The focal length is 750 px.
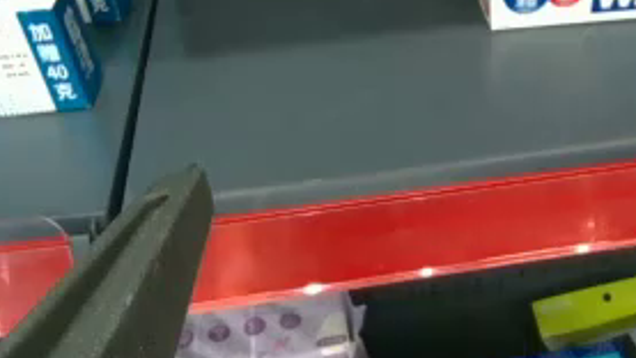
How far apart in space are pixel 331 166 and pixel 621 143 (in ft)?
0.424

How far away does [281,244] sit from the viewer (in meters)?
0.325

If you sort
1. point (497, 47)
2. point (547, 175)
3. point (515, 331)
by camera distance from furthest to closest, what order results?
point (515, 331), point (497, 47), point (547, 175)

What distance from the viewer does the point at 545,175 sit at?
0.317 m

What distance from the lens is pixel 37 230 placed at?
1.078ft

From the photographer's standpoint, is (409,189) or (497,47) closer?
(409,189)

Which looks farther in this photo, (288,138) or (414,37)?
(414,37)

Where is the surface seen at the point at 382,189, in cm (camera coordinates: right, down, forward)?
(2.8, 0.5, 32.0)

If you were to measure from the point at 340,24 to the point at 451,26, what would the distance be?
0.064m

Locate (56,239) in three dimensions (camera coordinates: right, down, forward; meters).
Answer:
(-0.106, 0.026, 0.328)

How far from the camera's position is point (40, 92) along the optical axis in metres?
0.391

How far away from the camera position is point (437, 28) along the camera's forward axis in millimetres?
424

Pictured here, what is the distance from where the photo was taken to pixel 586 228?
0.325m

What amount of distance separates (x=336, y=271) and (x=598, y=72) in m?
0.170

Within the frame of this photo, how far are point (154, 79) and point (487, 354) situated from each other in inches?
19.31

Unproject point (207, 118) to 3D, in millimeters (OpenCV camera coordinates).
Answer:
(-51, -28, 376)

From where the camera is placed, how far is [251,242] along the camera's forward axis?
32.4 centimetres

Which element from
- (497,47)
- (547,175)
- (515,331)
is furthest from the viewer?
(515,331)

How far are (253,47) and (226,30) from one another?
0.091 ft

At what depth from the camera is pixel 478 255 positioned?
328mm

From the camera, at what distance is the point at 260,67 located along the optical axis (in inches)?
16.18

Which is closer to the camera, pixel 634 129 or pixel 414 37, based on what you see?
pixel 634 129

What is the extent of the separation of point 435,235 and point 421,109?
69 millimetres
